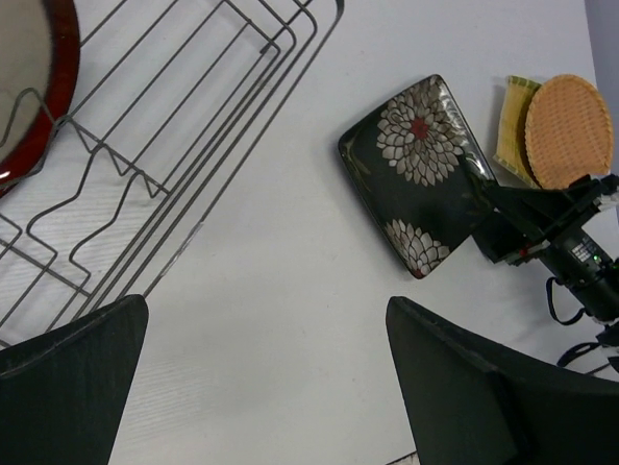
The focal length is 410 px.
Q: Which is closer to the manipulator's fingertips, the rack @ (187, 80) or the dark square plate @ (416, 164)?
A: The rack is nearest.
Q: Sideways distance, fingertips to the red-brown-rimmed plate @ (13, 46)? In centimeters, please. No need to be exact.
A: Looks like 19 cm to the left.
Q: Say the depth of the red-brown-rimmed plate @ (13, 46). In centimeters, please. No need to be exact.
A: Roughly 30 cm.
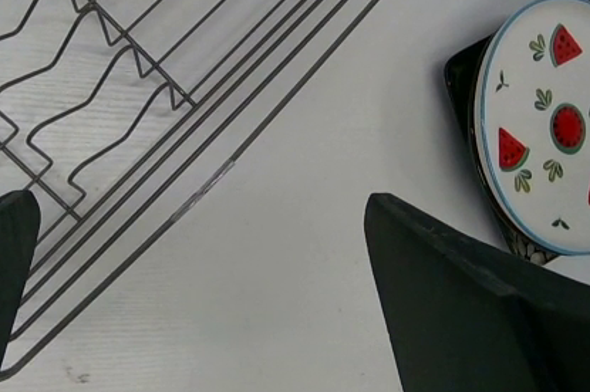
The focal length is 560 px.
Q: Sideways distance, fingertips to the plate @ (566, 100)? In centimeters, please. No need to be exact.
A: Looks like 28 cm to the right.
Q: Say the depth of the plate @ (566, 100). In centimeters, please. No need to be exact.
A: Roughly 44 cm.
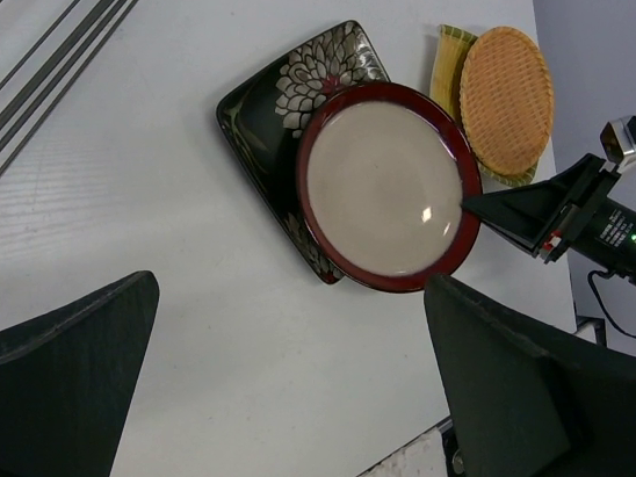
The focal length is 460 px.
Q: Sideways distance, fingertips to the dish rack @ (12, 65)? In centimeters, please. No need to be exact.
A: Looks like 19 cm to the left.
Q: Say the depth of the dish rack. In centimeters, please. No need to be exact.
A: Roughly 30 cm.
